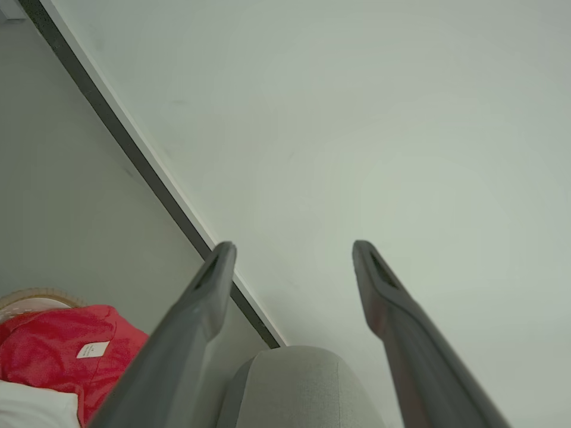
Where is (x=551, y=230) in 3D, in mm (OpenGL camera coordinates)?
(668, -40, -702)

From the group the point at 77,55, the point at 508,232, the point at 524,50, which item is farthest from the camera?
the point at 508,232

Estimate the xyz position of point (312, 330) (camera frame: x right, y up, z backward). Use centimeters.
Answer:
(9.3, -39.7, -97.2)

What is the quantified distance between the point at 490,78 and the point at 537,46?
3.65 inches

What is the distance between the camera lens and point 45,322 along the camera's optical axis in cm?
33.4

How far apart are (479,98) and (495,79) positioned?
0.136 ft

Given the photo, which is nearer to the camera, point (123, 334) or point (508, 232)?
point (123, 334)

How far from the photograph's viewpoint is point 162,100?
65.2 cm

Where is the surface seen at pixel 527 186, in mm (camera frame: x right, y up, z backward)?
(563, 63, -657)

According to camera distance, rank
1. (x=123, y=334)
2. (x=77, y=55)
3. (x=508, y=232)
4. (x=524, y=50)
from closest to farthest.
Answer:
(x=123, y=334)
(x=524, y=50)
(x=77, y=55)
(x=508, y=232)

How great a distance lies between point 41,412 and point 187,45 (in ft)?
2.101

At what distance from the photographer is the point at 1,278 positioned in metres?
0.406

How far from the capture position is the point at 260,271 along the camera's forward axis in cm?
86.7

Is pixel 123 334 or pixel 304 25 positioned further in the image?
pixel 304 25

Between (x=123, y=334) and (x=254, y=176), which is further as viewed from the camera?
(x=254, y=176)

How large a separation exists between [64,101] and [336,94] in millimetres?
571

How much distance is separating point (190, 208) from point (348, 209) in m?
0.415

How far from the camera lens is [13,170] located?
1.550 ft

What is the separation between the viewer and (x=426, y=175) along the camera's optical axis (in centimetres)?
67.1

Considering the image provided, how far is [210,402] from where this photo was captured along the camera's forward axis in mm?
695

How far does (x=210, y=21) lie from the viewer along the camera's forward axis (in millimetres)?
568

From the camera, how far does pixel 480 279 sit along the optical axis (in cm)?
79.5

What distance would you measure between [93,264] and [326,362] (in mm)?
546
